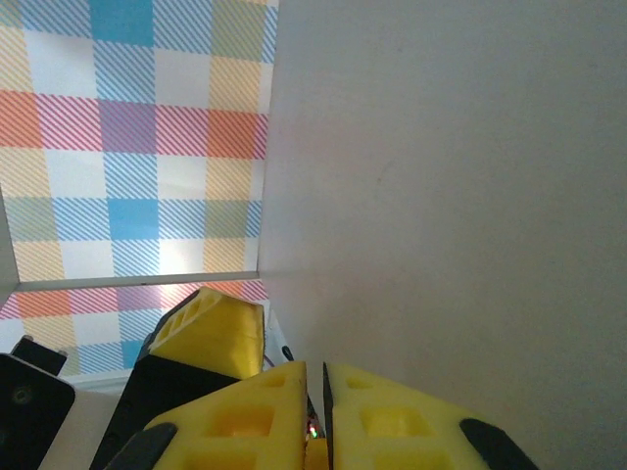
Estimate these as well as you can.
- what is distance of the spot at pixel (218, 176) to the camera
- About 74 cm from the camera.
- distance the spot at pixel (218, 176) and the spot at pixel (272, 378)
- It comes to 70 cm.
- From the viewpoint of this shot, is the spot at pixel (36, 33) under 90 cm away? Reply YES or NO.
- YES
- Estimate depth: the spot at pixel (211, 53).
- 64 cm or so.
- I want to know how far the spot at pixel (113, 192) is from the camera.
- I'd estimate 69 cm.
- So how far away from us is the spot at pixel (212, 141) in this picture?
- The spot at pixel (212, 141) sits about 71 cm away.
